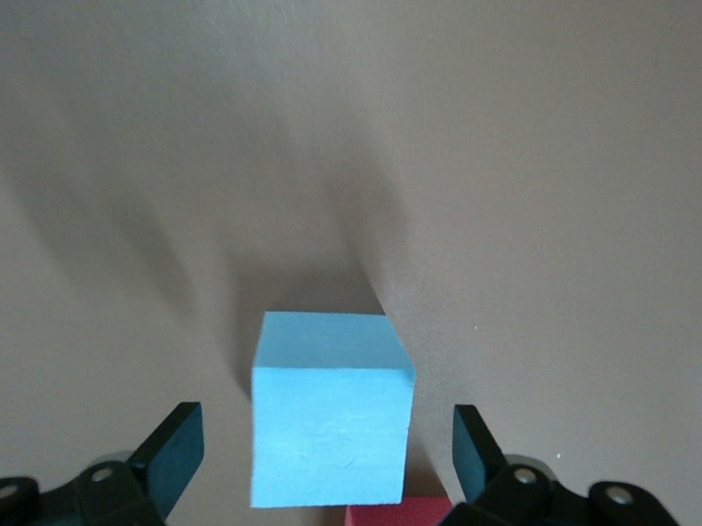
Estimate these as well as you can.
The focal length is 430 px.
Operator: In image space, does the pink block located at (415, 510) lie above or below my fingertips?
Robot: Below.
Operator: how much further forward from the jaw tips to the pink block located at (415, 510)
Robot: 6.6 cm.
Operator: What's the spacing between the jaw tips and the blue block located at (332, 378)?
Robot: 2.5 cm.
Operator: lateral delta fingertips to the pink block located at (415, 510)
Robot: 4.4 cm right.
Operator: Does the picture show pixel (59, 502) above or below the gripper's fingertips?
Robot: Below.
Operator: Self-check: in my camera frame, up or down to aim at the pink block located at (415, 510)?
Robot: Down.
